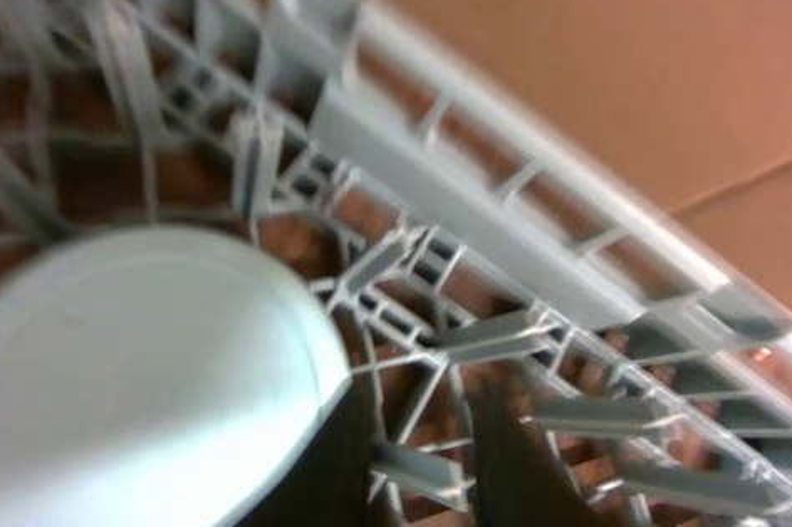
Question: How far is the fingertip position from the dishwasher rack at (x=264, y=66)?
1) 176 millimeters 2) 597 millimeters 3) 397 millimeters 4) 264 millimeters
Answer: 1) 176 millimeters

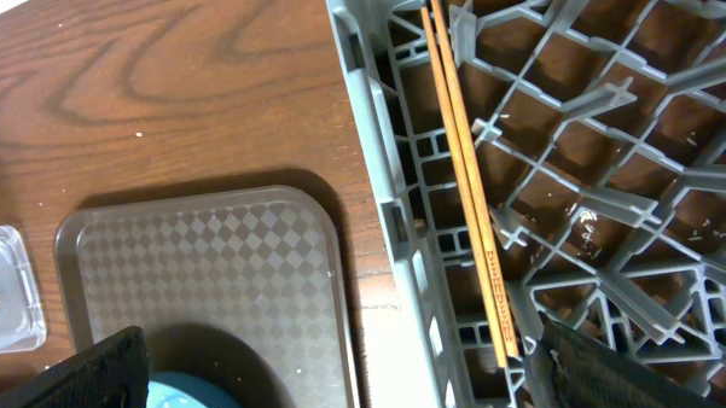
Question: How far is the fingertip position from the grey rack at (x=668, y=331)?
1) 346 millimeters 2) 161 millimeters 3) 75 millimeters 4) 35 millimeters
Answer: 2) 161 millimeters

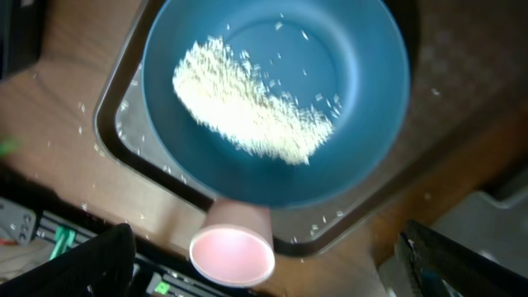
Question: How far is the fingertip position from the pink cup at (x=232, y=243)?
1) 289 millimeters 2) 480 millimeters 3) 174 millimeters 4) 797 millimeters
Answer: 3) 174 millimeters

